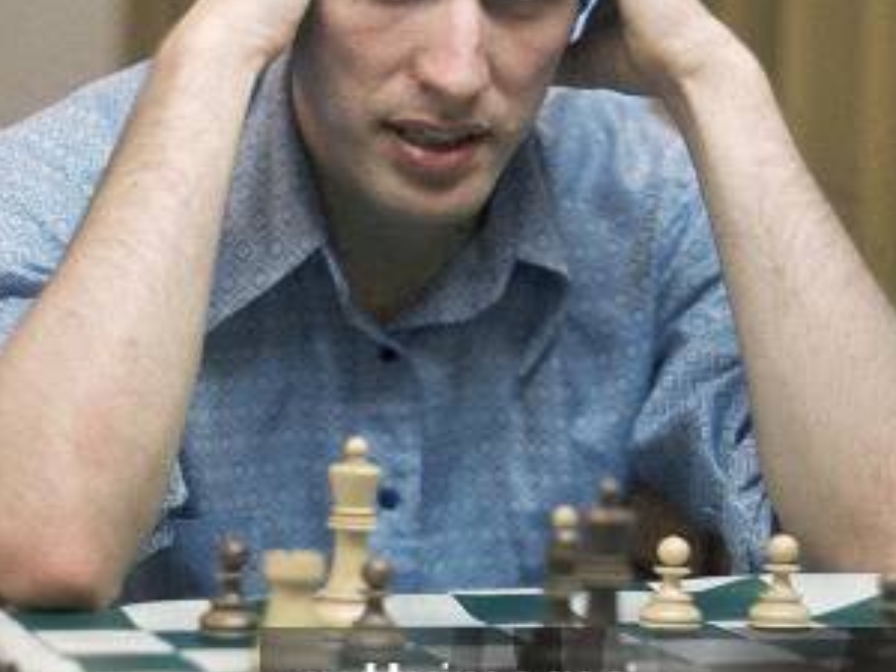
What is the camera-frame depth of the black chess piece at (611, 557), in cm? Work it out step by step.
Edges: (608, 482), (604, 631)
Physical size across the view ≈ 6.3 cm
Size in pixels = √((608 - 604)² + (631 - 482)²) = 149 px
Focal length ≈ 3950 px
Depth = focal length × physical size / size in pixels = 3950 × 6.3 / 149 = 167.0 cm
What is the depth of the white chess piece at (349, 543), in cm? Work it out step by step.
Edges: (358, 436), (343, 628)
Physical size across the view ≈ 8.4 cm
Size in pixels = √((358 - 343)² + (628 - 436)²) = 193 px
Depth = focal length × physical size / size in pixels = 3950 × 8.4 / 193 = 171.9 cm
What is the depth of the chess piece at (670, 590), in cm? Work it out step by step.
Edges: (663, 537), (673, 633)
Physical size across the view ≈ 4.2 cm
Size in pixels = √((673 - 663)² + (633 - 537)²) = 97 px
Depth = focal length × physical size / size in pixels = 3950 × 4.2 / 97 = 171.0 cm
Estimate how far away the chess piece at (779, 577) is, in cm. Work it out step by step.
Edges: (780, 533), (779, 631)
Physical size across the view ≈ 4.2 cm
Size in pixels = √((780 - 779)² + (631 - 533)²) = 98 px
Depth = focal length × physical size / size in pixels = 3950 × 4.2 / 98 = 169.3 cm
